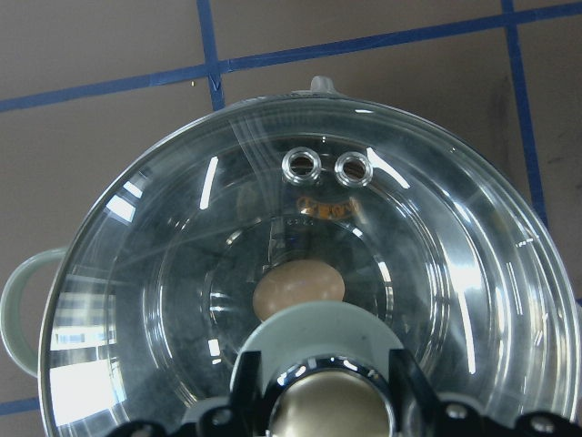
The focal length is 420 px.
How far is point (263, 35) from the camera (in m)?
0.331
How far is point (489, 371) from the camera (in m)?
0.223
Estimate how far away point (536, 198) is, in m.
0.337
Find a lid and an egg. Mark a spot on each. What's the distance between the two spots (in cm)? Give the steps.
Lid: pixel (398, 263), depth ~ 27.0 cm
Egg: pixel (300, 281), depth ~ 27.5 cm
Difference across the image ~ 6.4 cm
Depth difference = 27.5 - 27.0 = 0.5 cm
Total distance = sqrt(difference across the image**2 + depth difference**2) = sqrt(6.4**2 + 0.5**2) = 6.4 cm
